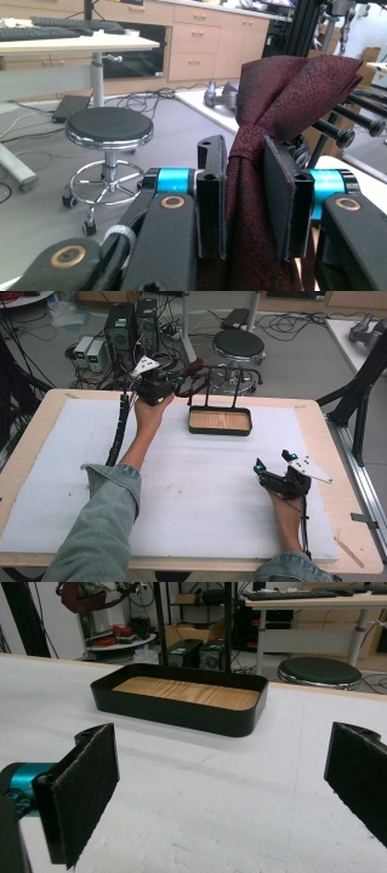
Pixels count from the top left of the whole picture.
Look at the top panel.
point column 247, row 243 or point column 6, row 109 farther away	Point column 6, row 109.
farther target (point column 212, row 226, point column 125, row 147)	Point column 125, row 147.
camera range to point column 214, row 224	7.9 centimetres.
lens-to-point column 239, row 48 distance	310.3 centimetres.
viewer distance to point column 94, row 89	174.5 centimetres.
